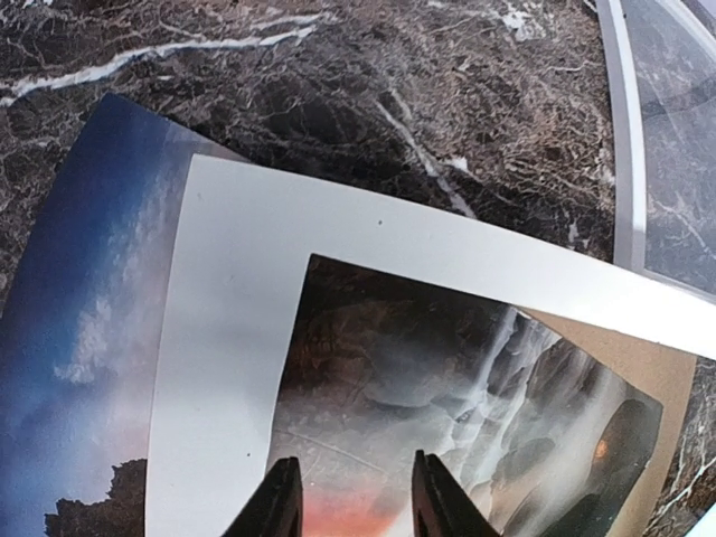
[request] From the camera's point of view, which is nearer: the spot at pixel (460,474) or the spot at pixel (106,501)?
[reply] the spot at pixel (106,501)
[request] What distance separates the spot at pixel (106,501) from the spot at pixel (499,408)? (in centimetres)
[reply] 19.0 centimeters
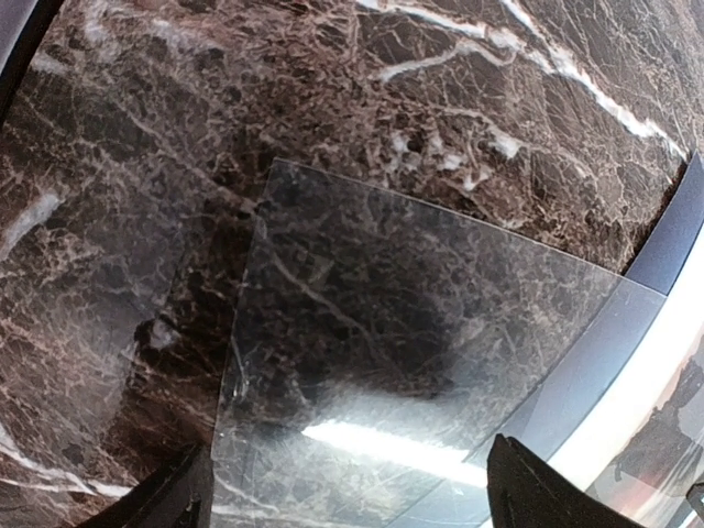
[request] What distance separates the spot at pixel (46,342) from the spot at pixel (322,316)? (in centimetres)
[reply] 7.7 centimeters
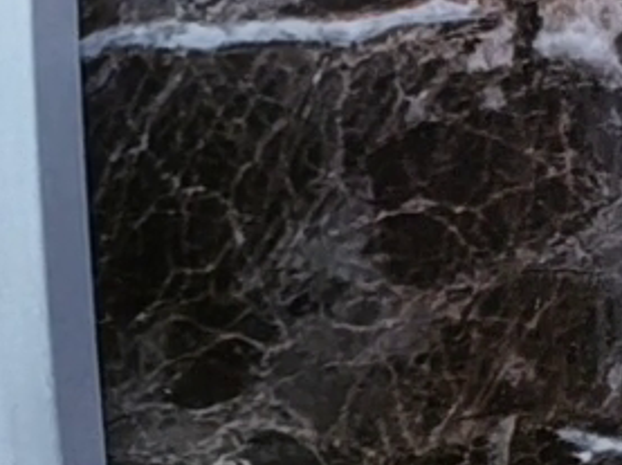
[request] What distance separates the spot at pixel (362,201) from the spot at pixel (378,454)? (in centimetres)
[reply] 3.6 centimeters
